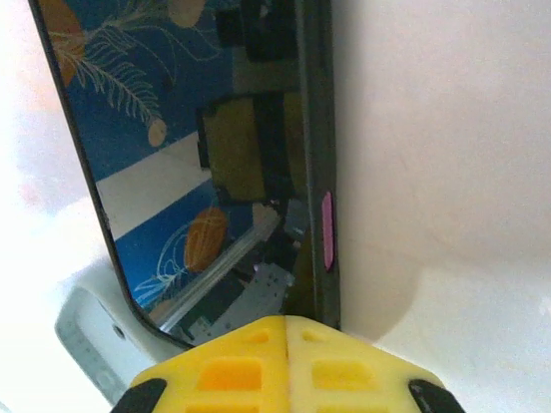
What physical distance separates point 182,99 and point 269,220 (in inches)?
1.35

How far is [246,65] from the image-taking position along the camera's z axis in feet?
0.25

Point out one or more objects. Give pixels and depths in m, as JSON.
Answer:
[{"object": "black phone", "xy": [196, 156], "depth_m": 0.094}, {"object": "pale blue phone case", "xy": [80, 330], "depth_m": 0.172}]

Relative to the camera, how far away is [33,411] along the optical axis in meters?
0.32

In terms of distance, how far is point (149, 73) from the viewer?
0.299ft

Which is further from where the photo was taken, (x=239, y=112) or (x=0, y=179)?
(x=0, y=179)

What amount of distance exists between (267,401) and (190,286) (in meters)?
0.06

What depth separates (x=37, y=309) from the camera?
214 millimetres

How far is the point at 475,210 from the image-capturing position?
6.9 cm

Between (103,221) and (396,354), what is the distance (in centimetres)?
9.1

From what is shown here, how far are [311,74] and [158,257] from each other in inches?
2.91

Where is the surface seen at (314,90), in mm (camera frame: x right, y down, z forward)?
(7, -21, 70)

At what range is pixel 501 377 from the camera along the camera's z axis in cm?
8.0

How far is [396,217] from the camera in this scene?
0.255 ft

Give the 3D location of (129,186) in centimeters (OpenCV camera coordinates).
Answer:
(-4.1, -0.6, 11.0)

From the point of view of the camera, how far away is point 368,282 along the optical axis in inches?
3.47

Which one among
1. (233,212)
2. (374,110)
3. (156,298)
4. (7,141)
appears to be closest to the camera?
(374,110)
